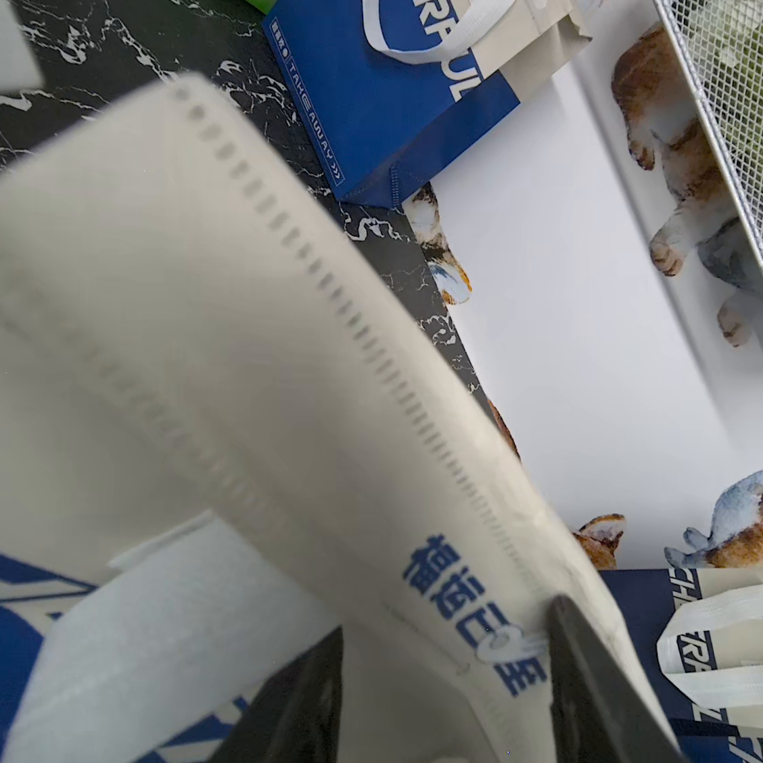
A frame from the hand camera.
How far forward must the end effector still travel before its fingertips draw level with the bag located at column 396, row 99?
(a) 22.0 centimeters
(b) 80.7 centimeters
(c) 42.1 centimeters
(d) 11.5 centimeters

c

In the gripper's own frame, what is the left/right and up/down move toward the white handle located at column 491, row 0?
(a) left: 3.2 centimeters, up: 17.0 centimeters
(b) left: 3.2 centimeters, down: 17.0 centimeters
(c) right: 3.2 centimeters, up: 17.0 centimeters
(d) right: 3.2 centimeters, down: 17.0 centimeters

c

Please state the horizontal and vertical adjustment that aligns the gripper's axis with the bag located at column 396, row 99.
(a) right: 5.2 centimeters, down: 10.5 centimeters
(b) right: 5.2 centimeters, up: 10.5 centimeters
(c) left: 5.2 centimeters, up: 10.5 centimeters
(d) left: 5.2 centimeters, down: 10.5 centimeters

c

